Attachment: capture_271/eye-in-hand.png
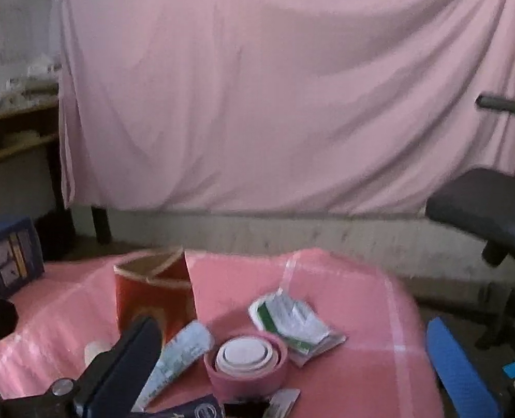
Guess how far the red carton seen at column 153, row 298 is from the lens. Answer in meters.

0.213m

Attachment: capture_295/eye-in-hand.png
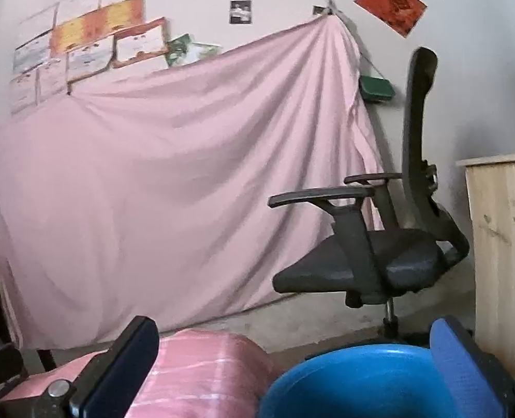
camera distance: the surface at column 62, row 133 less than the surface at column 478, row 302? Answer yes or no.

No

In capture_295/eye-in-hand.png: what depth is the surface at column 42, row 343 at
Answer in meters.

1.200m

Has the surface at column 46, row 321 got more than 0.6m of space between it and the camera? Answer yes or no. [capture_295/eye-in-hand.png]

Yes

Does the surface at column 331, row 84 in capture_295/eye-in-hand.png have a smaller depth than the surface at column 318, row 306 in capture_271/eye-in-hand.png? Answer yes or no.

No

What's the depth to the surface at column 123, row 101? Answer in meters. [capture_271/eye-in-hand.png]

1.133m

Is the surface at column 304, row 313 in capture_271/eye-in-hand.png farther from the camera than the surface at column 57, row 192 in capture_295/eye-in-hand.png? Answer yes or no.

No

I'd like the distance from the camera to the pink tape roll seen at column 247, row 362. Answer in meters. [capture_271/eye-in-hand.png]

0.189m

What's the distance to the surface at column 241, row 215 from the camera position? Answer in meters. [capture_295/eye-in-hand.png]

1.289m

